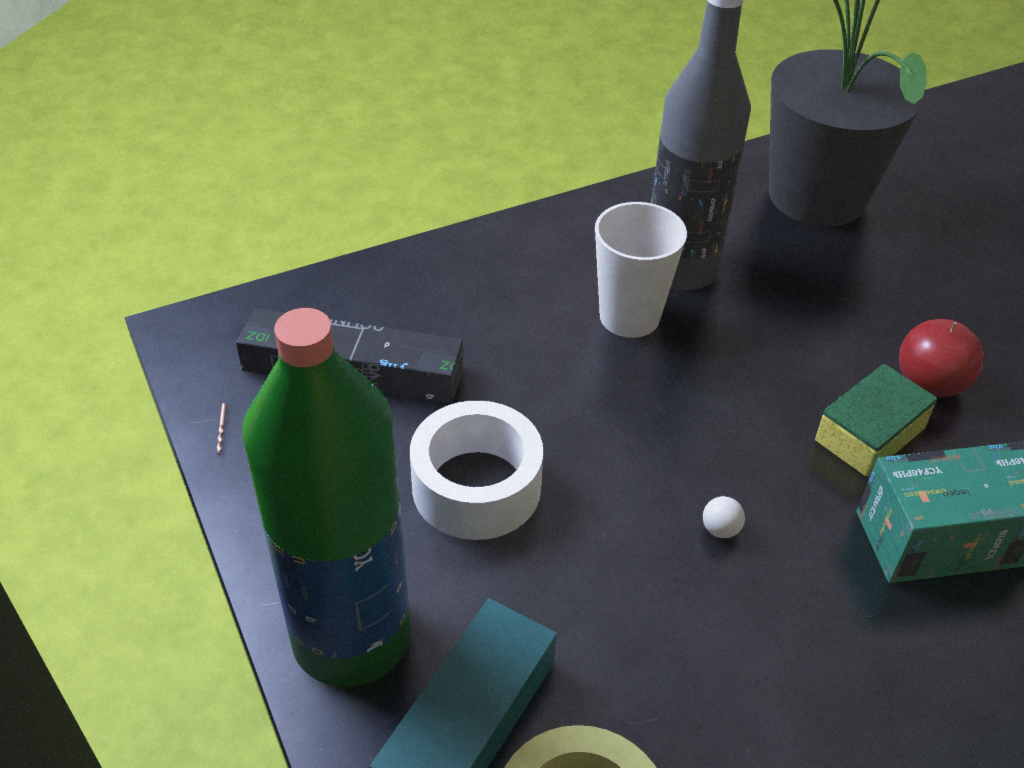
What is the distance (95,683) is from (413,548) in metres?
1.16

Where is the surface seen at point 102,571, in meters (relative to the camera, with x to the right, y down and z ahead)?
(-0.713, 0.326, 1.968)

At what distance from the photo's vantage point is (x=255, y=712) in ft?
5.88

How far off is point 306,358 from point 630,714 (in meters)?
0.36

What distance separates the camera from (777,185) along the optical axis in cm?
117.8

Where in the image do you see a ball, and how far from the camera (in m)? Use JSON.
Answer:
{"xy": [723, 517], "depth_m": 0.878}

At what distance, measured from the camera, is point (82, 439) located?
2175 mm

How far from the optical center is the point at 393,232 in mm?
2626

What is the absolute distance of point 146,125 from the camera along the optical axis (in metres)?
2.91

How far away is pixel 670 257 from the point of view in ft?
3.22

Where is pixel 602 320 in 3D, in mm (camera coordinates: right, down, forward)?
(85, -60, 1066)

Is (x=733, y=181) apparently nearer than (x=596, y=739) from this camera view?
No

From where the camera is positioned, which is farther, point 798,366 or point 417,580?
point 798,366

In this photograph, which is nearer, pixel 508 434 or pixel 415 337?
pixel 508 434

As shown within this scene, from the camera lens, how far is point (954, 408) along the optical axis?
1.00 m

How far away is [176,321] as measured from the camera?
1061mm

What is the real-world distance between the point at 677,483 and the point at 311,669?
334 mm

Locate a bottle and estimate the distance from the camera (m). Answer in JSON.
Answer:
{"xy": [330, 506], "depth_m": 0.654}

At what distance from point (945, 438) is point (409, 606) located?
48.5cm
